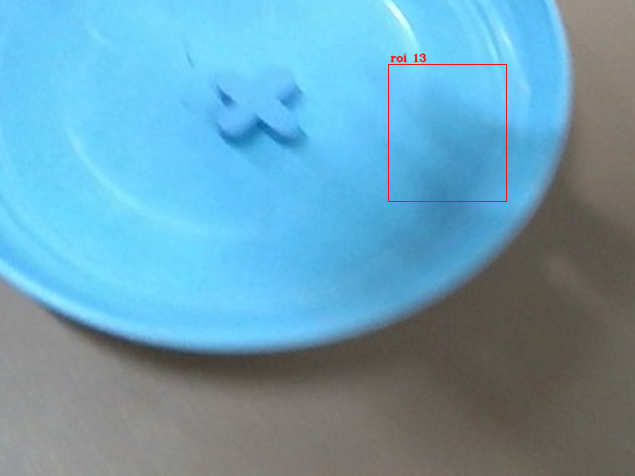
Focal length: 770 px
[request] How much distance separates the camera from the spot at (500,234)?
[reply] 20.3 centimetres
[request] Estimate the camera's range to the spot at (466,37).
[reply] 24.8 centimetres
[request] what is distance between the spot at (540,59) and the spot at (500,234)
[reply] 6.9 centimetres
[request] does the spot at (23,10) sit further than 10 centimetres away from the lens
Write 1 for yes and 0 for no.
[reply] 1
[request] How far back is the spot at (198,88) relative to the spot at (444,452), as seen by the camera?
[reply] 3.3 centimetres
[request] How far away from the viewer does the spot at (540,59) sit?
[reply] 23.8 centimetres
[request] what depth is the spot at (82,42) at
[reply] 24.2 centimetres
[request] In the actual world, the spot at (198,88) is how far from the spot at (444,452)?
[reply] 12.9 centimetres
